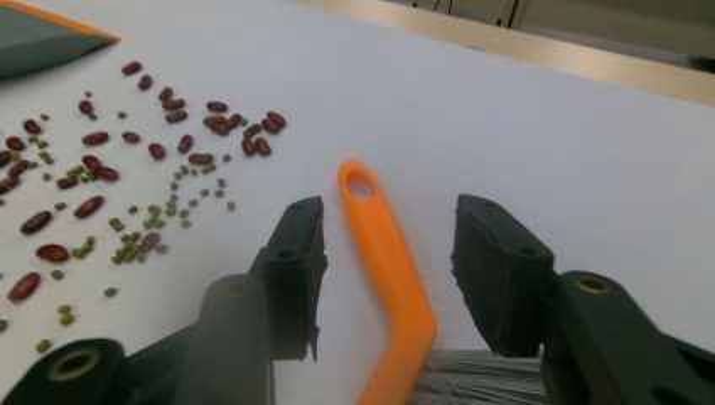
est. distance the brush handle @ x=378, y=228 to the bristles @ x=479, y=375 (inches) ... 3.1
the brush handle @ x=378, y=228 camera depth (inches) ... 7.3
the spot at x=24, y=211 to the spot at x=236, y=218 straight line (inches) ... 4.9
proximity winner the bristles @ x=479, y=375 vs the spot at x=459, y=21 ... bristles @ x=479, y=375
